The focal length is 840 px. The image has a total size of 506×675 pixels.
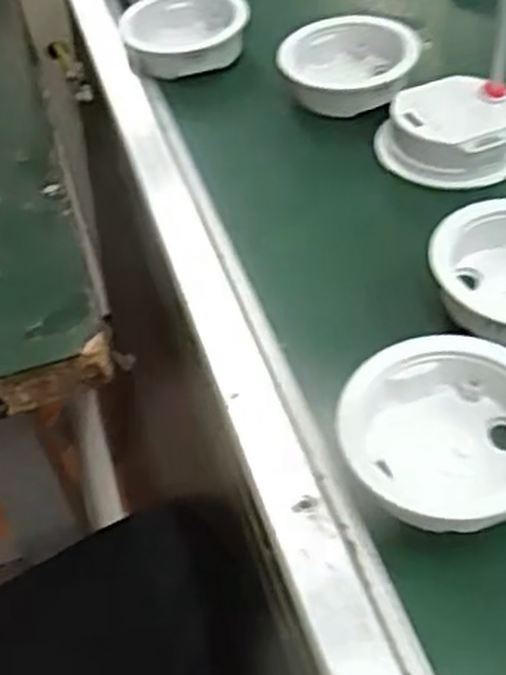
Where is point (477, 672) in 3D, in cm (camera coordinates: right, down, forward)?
(19.3, 28.9, 71.5)

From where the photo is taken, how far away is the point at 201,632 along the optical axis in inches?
19.59

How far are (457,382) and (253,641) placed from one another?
269 millimetres

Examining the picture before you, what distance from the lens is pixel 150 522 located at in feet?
1.739

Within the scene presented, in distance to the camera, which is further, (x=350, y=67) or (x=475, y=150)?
(x=350, y=67)

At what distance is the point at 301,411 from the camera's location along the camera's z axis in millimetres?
316

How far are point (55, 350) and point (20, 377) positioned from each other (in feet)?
0.062

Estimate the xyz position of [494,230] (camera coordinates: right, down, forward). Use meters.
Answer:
(0.102, -0.045, 0.349)

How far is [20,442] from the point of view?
0.484 m

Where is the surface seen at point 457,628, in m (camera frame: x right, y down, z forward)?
(0.180, 0.255, 0.728)

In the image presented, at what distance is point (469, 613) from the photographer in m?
0.728

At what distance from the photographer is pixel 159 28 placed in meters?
0.499

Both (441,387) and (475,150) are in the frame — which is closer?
(441,387)

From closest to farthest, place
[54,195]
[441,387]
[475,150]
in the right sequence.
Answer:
[441,387] → [475,150] → [54,195]

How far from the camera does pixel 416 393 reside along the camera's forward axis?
30.3cm

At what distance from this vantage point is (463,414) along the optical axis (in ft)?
0.979

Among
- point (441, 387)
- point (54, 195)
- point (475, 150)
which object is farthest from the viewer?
point (54, 195)

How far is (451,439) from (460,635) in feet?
1.658

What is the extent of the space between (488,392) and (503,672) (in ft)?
1.674

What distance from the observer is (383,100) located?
433 mm

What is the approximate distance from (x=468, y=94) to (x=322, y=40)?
10.0 centimetres

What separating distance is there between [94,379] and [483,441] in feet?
0.593
